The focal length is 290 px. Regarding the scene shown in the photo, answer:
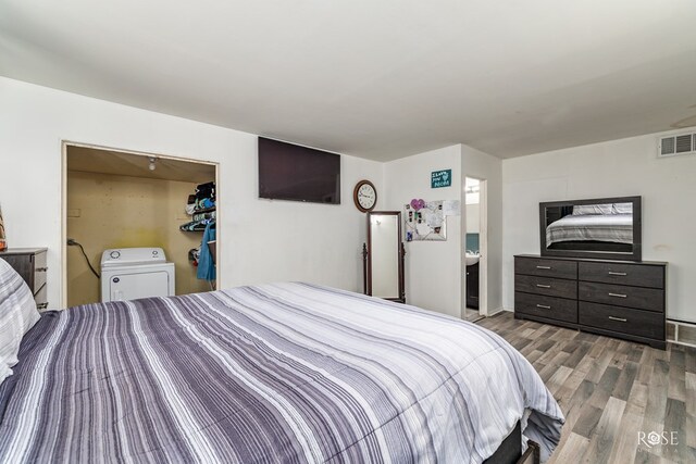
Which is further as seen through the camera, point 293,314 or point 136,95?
point 136,95

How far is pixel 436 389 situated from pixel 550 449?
951mm

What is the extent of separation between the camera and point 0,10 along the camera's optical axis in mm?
1393

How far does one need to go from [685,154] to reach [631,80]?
1825mm

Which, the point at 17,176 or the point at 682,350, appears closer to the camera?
the point at 17,176

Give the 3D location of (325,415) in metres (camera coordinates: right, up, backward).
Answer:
(-0.05, -0.43, -0.67)

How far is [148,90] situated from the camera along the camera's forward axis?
2184 mm

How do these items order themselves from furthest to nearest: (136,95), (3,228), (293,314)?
1. (136,95)
2. (3,228)
3. (293,314)

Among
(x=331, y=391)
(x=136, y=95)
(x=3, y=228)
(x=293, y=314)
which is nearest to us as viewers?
(x=331, y=391)

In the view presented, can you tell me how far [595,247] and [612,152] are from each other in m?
1.15

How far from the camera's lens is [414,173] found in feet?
13.4

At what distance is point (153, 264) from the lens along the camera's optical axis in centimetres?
332

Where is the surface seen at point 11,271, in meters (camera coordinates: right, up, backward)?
(-1.49, -0.17, -1.28)

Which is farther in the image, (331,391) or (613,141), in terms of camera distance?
(613,141)

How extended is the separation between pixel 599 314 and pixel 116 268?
524cm

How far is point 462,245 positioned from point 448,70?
2.21 meters

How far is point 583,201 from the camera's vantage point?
3.55 m

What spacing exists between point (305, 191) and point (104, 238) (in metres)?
2.47

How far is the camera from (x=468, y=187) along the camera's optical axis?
4906mm

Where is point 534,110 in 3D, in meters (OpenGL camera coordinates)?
(1.65, 1.08, -2.57)

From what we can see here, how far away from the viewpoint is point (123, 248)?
141 inches

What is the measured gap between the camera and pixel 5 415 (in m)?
0.65

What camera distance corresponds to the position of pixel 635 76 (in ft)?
6.59
